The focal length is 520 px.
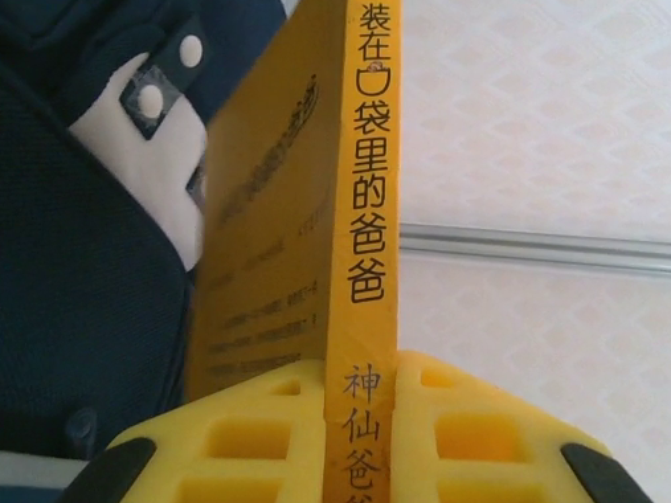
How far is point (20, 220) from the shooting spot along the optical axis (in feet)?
0.545

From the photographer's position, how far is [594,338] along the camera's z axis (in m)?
0.627

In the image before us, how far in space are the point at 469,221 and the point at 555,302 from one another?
0.493 feet

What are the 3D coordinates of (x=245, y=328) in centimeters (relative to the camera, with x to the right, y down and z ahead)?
(-2.8, 2.4, 16.3)

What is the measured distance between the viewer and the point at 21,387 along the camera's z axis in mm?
174

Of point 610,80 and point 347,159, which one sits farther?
point 610,80

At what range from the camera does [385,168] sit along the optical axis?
0.290 ft

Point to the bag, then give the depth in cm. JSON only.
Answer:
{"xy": [49, 253], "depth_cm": 17.9}

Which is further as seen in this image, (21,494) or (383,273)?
(21,494)

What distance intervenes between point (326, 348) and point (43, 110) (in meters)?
0.142

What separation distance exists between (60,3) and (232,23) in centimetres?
10.5

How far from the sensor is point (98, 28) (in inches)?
7.69

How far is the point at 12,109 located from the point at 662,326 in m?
0.682

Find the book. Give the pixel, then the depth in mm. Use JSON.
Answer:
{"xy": [361, 174], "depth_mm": 88}

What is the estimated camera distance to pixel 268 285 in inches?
5.72

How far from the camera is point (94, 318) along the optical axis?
0.202 metres

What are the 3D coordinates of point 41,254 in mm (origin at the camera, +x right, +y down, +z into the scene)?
(-99, 1, 175)

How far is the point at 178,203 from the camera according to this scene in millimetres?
253

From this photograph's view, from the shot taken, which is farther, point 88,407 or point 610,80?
point 610,80
